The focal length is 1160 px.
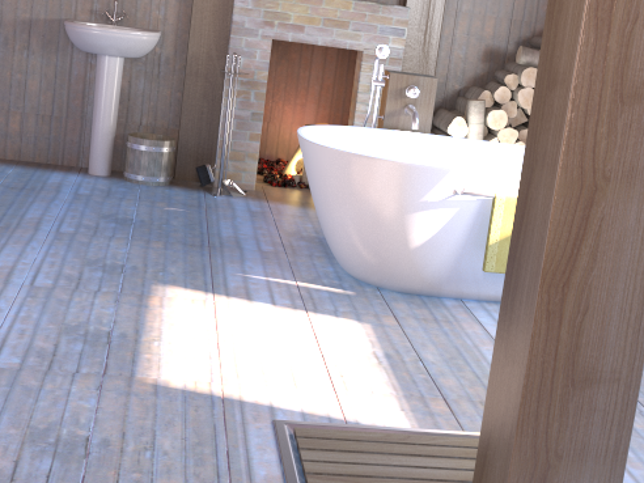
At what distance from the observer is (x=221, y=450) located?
3.42 m

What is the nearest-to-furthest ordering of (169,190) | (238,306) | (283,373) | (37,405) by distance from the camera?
(37,405)
(283,373)
(238,306)
(169,190)

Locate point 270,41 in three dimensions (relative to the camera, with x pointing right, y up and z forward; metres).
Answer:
(-0.33, 1.27, 7.37)

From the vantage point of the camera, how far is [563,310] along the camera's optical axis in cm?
237

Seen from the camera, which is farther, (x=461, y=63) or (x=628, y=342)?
(x=461, y=63)

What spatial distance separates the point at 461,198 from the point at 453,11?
286cm

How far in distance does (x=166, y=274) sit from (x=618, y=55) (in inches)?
131

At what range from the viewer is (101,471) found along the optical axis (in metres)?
3.19

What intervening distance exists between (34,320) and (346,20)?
12.0 feet

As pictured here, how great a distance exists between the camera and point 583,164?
7.55 feet

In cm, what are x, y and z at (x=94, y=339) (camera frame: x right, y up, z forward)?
(-82, -35, 426)

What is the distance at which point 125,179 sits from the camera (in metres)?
7.36

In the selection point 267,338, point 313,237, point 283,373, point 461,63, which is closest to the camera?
point 283,373

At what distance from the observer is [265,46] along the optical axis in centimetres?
737

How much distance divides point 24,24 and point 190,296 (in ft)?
10.4

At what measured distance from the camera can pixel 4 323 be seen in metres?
4.32

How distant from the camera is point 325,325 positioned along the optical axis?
4789mm

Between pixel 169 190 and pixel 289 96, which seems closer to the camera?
pixel 169 190

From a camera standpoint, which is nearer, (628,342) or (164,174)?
(628,342)

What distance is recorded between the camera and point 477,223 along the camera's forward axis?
5.21 meters

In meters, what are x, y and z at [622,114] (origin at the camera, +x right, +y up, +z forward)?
(0.60, 0.25, 2.29)

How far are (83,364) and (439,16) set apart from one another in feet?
14.2

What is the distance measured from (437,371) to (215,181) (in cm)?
347
